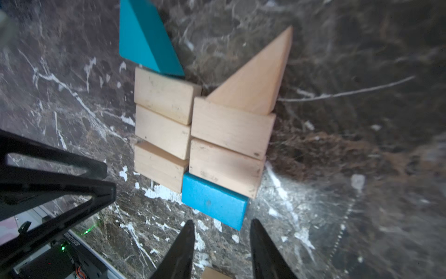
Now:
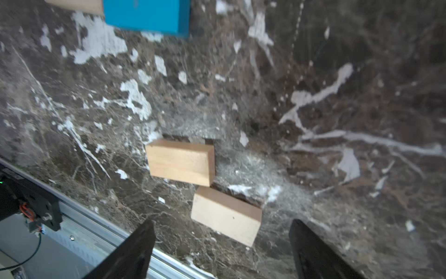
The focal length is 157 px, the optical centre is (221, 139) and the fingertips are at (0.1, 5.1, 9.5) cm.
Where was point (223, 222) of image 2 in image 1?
out of view
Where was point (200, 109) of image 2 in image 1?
[248, 262]
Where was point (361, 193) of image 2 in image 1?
out of view
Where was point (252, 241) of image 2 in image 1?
out of view
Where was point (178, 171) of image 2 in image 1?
out of view
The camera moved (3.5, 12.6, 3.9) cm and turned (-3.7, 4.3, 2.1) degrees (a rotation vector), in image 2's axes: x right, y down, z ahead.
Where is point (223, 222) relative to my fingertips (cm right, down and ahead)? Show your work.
Match in image 1: out of view, so can't triangulate
Depth by eye ≈ 13.5 cm
Right of the camera ≈ 0.2 cm
Down from the camera ≈ 6.6 cm
Offset = (right, down, depth) - fingertips = (0.2, 6.6, 13.5) - (0.1, 5.1, 9.5) = (0.1, 1.5, 4.0) cm
Would closing now pinch that exact spot? no
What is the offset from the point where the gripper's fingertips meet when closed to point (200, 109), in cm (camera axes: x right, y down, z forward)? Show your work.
Match in image 1: (248, 262)
Lens distortion: small, but non-square pixels can throw off triangulation
Depth by eye ≈ 12.6 cm
Right of the camera = (x - centre x) * depth / focal length = (200 - 221) * 12.6 / 157 = -1.7 cm
Down from the camera = (y - centre y) * depth / focal length = (109 - 139) * 12.6 / 157 = -2.4 cm
Offset = (right, down, depth) - fingertips = (-1.7, -2.4, 12.6) - (0.1, 5.1, 9.5) = (-1.8, -7.5, 3.1) cm
Would closing now pinch that exact spot? no
